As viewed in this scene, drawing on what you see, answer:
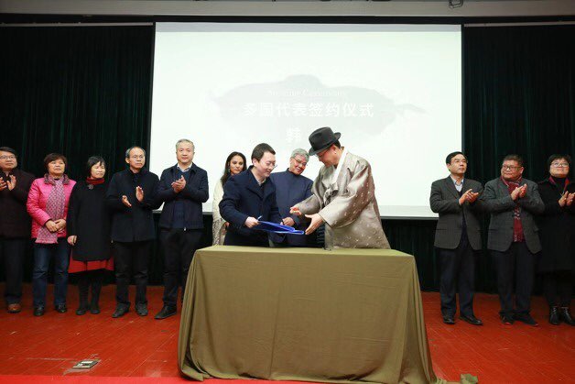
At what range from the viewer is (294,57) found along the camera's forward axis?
5184 mm

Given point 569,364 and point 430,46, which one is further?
point 430,46

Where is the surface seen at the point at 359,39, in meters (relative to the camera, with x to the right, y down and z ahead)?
(0.88, -1.86, 5.16)

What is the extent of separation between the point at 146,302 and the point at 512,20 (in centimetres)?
568

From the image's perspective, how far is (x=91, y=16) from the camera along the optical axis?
19.2 feet

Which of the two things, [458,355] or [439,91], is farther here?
[439,91]

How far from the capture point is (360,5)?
5488 millimetres

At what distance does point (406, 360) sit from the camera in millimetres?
2264

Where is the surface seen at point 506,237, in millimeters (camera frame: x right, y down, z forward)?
(1984, 414, 3824)

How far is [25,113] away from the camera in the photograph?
5.99m

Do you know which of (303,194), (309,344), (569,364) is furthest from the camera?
(303,194)

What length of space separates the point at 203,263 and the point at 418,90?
3.76 m

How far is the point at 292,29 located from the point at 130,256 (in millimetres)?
3266

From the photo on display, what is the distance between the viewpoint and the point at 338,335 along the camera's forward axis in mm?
2297

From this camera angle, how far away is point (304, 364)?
2318 millimetres

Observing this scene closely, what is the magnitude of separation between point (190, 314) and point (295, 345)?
611 millimetres

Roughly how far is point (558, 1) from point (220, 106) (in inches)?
179

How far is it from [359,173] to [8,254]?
11.4 ft

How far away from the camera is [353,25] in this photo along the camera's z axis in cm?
516

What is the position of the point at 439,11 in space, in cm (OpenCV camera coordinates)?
(197, -235, 550)

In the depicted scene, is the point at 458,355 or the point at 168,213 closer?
the point at 458,355

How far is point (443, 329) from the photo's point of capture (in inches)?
144

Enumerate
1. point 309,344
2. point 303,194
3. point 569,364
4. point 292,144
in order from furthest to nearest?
point 292,144 > point 303,194 > point 569,364 > point 309,344
